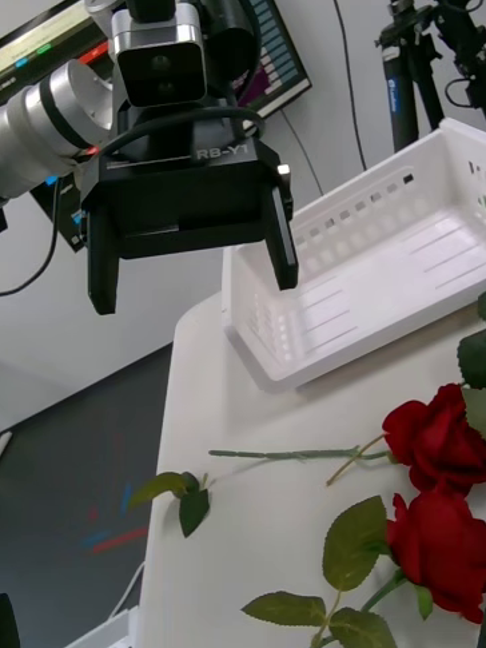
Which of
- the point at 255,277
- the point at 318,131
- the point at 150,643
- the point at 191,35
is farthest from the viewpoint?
the point at 318,131

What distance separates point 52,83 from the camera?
1.465 ft

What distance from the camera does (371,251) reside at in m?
0.785

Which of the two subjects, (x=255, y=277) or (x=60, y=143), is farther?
(x=255, y=277)

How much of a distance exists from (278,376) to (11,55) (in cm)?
165.3

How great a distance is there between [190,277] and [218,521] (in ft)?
6.888

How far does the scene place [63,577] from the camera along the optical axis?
1.777 meters

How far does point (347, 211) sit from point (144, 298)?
1966 mm

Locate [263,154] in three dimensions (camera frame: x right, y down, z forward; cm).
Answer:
(1.1, -9.3, 29.2)

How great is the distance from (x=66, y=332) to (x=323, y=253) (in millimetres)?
2175

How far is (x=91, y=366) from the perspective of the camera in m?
2.834

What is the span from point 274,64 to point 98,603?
1.979 meters

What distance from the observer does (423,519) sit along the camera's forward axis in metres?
0.342

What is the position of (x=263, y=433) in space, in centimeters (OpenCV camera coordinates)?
(2.4, 12.8, 60.7)

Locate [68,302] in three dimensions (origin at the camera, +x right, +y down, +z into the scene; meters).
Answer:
(-0.870, -0.105, 2.616)

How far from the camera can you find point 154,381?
256.7 cm

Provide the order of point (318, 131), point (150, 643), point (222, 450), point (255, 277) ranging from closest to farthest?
point (150, 643) < point (222, 450) < point (255, 277) < point (318, 131)

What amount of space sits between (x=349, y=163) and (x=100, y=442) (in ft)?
5.457

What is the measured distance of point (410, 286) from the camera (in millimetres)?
661

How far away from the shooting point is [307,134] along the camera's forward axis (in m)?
2.234

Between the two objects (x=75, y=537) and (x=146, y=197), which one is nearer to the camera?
(x=146, y=197)

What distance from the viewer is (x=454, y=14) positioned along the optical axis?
0.895 meters
